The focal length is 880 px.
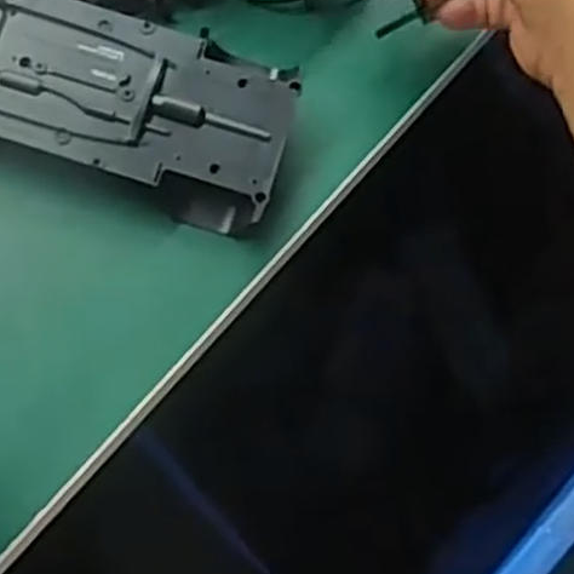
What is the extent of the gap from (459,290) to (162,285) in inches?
24.05

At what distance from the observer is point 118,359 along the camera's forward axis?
35.9 cm

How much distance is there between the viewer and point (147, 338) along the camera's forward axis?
0.363 m

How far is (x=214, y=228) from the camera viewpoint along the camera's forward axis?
0.375 m

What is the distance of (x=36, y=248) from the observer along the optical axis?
0.363 metres

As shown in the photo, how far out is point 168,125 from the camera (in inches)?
14.18

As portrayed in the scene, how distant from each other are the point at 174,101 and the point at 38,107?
0.189 feet

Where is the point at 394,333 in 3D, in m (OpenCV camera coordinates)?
(0.108, 0.046, 0.925)

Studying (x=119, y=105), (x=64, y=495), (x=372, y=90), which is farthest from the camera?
(x=372, y=90)

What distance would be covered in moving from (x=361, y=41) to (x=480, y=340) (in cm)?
56.5

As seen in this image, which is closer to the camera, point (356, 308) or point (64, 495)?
point (64, 495)

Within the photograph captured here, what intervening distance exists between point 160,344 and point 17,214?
0.270ft

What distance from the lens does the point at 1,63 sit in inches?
14.04

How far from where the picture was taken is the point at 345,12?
1.391ft

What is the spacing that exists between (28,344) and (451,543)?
2.166ft

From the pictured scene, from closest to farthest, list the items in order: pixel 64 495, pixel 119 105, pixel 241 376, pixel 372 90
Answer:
pixel 64 495 → pixel 119 105 → pixel 372 90 → pixel 241 376

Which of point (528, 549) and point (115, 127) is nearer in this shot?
point (115, 127)

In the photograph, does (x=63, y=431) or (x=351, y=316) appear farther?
(x=351, y=316)

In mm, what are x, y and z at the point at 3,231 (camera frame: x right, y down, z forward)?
(-119, -23, 361)

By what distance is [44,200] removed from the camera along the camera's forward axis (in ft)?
1.212

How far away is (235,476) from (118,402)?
501 millimetres

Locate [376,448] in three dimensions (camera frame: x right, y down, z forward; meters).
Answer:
(0.086, 0.159, 0.910)

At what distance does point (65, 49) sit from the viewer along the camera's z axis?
361 millimetres
